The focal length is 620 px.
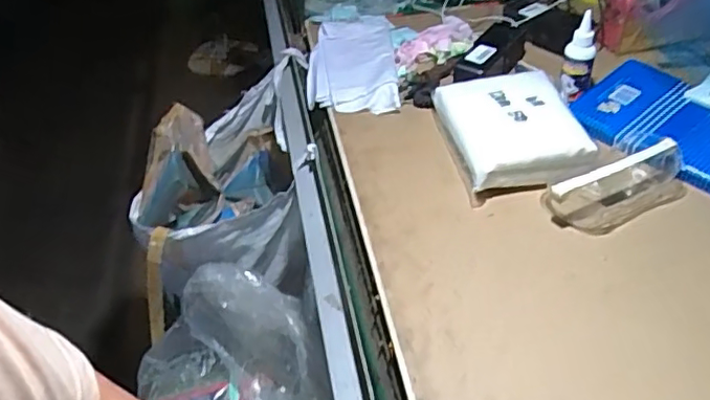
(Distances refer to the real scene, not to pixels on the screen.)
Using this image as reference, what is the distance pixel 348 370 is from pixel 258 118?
23.68 inches

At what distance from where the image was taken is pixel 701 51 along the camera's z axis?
1033 mm

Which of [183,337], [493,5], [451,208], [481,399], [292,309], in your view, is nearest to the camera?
[481,399]

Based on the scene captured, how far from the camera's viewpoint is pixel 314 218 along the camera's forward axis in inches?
32.20

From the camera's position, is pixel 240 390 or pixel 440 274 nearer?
pixel 440 274

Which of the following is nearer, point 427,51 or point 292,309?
point 292,309

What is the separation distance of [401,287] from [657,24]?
26.16 inches

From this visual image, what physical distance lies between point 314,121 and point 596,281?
49.4 centimetres

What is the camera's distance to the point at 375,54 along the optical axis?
3.504 feet

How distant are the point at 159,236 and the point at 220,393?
0.247 meters

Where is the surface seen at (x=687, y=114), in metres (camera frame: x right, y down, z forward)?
(0.465, -0.120, 0.870)

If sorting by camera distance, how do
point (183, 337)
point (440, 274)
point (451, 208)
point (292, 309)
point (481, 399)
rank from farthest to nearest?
point (183, 337), point (292, 309), point (451, 208), point (440, 274), point (481, 399)

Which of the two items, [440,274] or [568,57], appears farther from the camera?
[568,57]

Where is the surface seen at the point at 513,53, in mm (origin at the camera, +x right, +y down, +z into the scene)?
(268, -247, 1035)

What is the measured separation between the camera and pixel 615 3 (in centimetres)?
100.9

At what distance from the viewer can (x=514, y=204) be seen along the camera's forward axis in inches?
31.25

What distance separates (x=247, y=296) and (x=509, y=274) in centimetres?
38.0

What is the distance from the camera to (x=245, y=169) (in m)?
1.126

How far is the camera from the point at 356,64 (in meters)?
1.059

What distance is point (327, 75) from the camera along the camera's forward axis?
105.6cm

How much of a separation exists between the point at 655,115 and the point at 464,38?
323 mm

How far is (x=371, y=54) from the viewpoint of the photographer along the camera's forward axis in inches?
42.15

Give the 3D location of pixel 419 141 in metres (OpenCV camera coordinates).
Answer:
(0.090, -0.083, 0.868)
